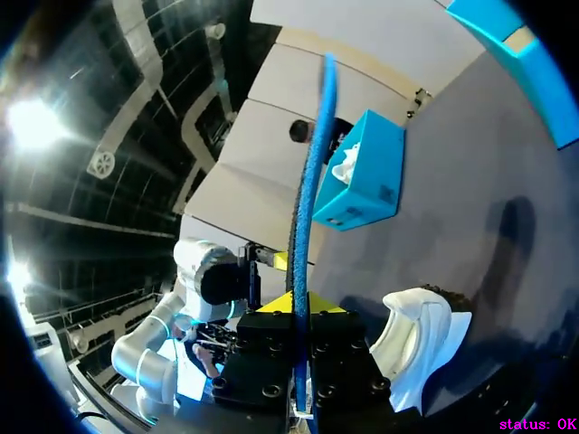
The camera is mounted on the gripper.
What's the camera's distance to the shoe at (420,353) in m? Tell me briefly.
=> It's 0.13 metres away.
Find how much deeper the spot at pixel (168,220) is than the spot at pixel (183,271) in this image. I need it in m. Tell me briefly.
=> By about 4.27 metres.
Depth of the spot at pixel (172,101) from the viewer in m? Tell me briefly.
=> It's roughly 2.94 metres from the lens.
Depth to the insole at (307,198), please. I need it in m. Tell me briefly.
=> About 0.09 metres from the camera.
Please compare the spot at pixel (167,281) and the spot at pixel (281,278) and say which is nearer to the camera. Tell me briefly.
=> Going with the spot at pixel (281,278).
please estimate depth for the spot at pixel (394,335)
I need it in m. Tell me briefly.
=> It's 0.20 metres away.
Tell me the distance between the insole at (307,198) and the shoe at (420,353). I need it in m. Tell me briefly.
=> roughly 0.20 metres
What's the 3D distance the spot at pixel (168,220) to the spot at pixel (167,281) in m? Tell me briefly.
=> approx 2.21 metres
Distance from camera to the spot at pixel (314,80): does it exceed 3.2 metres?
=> no
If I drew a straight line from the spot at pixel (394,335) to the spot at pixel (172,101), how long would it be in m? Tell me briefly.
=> roughly 5.06 metres
